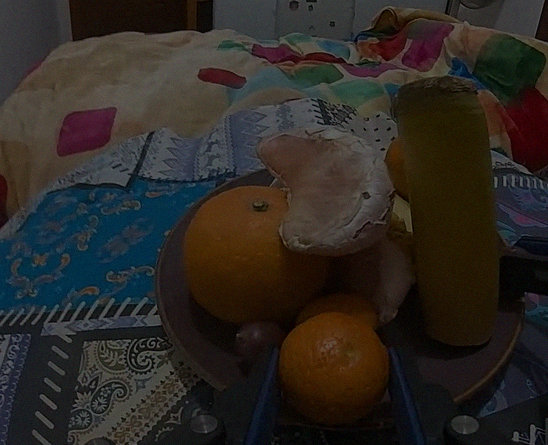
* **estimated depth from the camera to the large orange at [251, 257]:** 14 cm.
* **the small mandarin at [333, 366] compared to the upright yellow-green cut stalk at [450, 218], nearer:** The small mandarin.
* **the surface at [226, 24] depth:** 178 cm.
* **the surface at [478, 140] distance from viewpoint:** 12 cm.
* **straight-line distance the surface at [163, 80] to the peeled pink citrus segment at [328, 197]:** 50 cm.
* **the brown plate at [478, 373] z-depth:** 12 cm.
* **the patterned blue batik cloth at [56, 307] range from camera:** 19 cm.
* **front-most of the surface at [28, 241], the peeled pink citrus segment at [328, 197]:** The peeled pink citrus segment at [328, 197].
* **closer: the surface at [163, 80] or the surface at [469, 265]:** The surface at [469, 265].
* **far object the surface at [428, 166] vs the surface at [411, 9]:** The surface at [411, 9].
